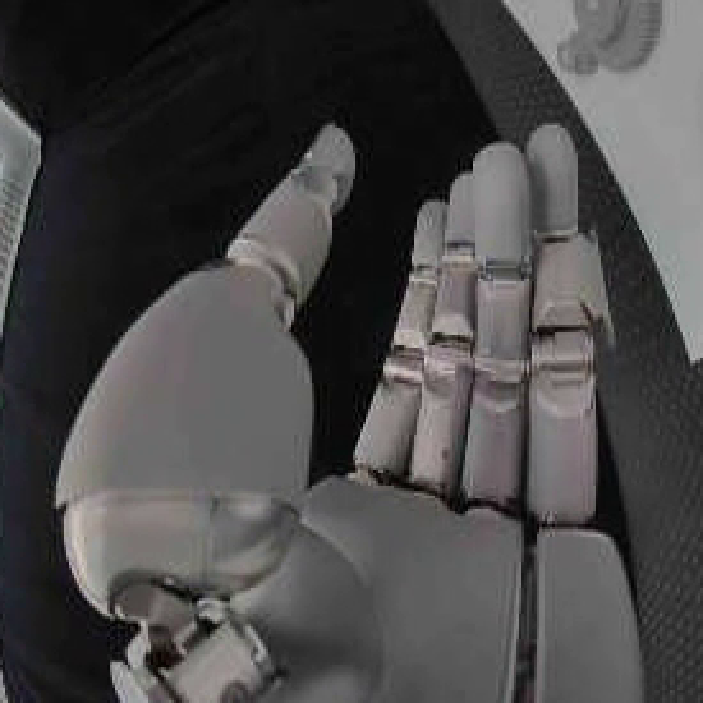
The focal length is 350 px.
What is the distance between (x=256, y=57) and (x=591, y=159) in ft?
3.739

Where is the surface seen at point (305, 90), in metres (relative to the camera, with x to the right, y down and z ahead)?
(-0.133, -0.604, 0.894)

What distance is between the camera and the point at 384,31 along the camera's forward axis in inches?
33.50

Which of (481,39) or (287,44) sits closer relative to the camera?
(481,39)

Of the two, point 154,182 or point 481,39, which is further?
point 154,182

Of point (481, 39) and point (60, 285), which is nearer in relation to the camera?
point (481, 39)

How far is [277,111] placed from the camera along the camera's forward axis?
35.83 inches

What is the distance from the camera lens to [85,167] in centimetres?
116.2

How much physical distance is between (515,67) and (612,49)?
15.4cm

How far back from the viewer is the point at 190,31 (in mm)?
1102

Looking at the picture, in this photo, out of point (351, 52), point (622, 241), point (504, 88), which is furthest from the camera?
point (351, 52)

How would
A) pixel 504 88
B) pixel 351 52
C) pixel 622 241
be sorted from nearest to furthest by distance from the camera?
pixel 622 241 < pixel 504 88 < pixel 351 52

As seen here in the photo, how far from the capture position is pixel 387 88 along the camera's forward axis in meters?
0.824

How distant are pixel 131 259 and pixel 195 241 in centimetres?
29.1

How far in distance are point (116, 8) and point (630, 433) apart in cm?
179.9

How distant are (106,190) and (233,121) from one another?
23.98 inches

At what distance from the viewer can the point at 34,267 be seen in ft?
3.819

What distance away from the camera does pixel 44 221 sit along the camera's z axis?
120.3cm

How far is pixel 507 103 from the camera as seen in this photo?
11.38 inches

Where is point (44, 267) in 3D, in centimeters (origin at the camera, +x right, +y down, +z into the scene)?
(-132.3, -23.8, 113.8)

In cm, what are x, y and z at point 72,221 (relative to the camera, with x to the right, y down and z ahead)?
(-115.6, -39.0, 112.3)

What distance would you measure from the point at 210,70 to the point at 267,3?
0.300m

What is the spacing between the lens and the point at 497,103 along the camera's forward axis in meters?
0.312
